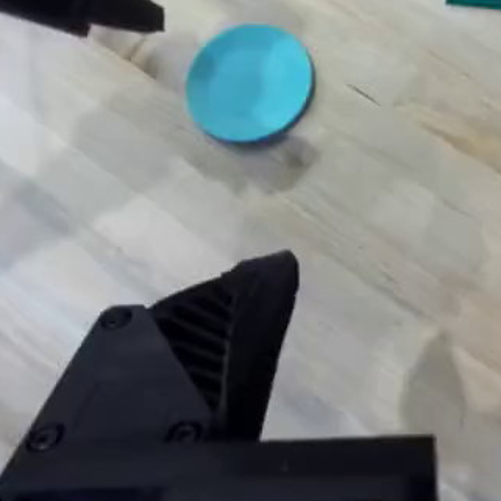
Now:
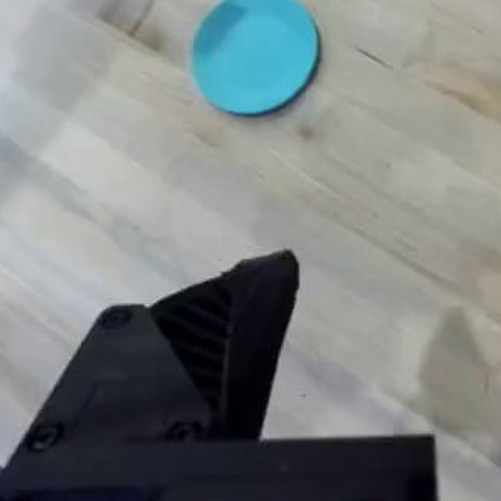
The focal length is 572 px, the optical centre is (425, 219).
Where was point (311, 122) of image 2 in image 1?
[301, 153]
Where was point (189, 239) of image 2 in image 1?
[172, 262]
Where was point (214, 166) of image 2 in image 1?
[203, 191]
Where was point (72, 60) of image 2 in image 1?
[67, 80]
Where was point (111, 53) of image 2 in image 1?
[107, 76]
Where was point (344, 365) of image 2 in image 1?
[321, 395]
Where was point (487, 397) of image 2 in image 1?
[462, 432]
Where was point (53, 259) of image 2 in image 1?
[31, 276]
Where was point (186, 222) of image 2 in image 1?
[170, 245]
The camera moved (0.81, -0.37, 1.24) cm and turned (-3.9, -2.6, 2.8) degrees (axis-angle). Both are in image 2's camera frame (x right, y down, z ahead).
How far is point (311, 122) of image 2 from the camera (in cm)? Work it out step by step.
Same point in image 1: (301, 153)
Lens distortion: small
With the camera's turn undone = (301, 153) rotated by (3.9, 2.6, -2.8) degrees = (323, 119)
Disparity in x = 323 - 311 = 12 px
Pixels from centre = 323 - 425 = -102 px
Depth = (focal length * move right - pixels from centre * move ahead) / disparity = (572 * 0.81 - (-102) * 1.24) / 12 = (463.32 - (-126.48)) / 12 = 589.8 / 12 = 49.1 cm
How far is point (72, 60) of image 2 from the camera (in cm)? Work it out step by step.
Same point in image 1: (67, 80)
Lens distortion: small
With the camera's turn undone = (67, 80) rotated by (3.9, 2.6, -2.8) degrees = (89, 59)
Disparity in x = 89 - 72 = 17 px
Pixels from centre = 89 - 425 = -336 px
Depth = (focal length * move right - pixels from centre * move ahead) / disparity = (572 * 0.81 - (-336) * 1.24) / 17 = (463.32 - (-416.64)) / 17 = 879.96 / 17 = 51.8 cm
